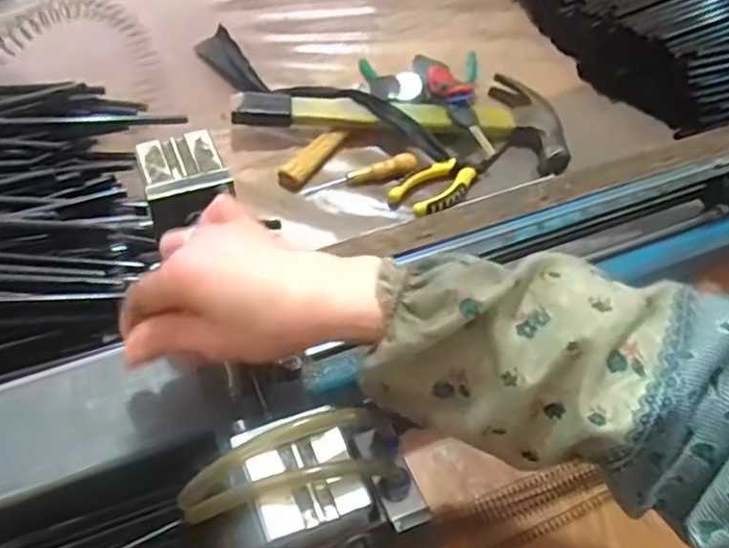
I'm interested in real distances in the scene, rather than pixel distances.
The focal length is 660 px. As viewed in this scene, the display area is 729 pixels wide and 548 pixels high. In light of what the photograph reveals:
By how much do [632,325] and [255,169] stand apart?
0.45m

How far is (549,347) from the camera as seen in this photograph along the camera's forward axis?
0.30 meters

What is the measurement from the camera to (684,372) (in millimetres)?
295

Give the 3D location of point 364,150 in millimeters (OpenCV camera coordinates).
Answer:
(-1, -128, 690)

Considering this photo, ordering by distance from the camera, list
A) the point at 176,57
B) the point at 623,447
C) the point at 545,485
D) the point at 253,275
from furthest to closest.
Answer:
1. the point at 176,57
2. the point at 545,485
3. the point at 253,275
4. the point at 623,447

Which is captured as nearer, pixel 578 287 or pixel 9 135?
pixel 578 287

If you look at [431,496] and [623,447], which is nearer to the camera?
[623,447]

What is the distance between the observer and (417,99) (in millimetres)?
706

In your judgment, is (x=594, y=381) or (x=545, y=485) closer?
(x=594, y=381)

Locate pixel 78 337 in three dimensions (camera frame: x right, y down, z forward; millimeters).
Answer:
(-218, 49, 489)

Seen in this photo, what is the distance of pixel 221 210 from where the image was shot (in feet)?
1.27

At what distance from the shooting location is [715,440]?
0.28 meters

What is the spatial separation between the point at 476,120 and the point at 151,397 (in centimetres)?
45.5

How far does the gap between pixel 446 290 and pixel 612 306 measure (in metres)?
0.08

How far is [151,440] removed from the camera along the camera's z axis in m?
0.39

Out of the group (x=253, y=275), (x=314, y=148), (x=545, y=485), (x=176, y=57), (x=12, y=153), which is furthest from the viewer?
(x=176, y=57)

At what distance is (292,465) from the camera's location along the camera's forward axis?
0.32 metres

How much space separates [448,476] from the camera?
0.48 metres

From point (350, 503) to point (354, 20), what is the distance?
65.7cm

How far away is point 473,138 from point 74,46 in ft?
1.47

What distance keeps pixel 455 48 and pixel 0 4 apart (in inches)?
21.77

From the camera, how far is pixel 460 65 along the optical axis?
77.7 cm

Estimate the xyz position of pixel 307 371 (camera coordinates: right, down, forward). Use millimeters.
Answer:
(-37, 64, 429)
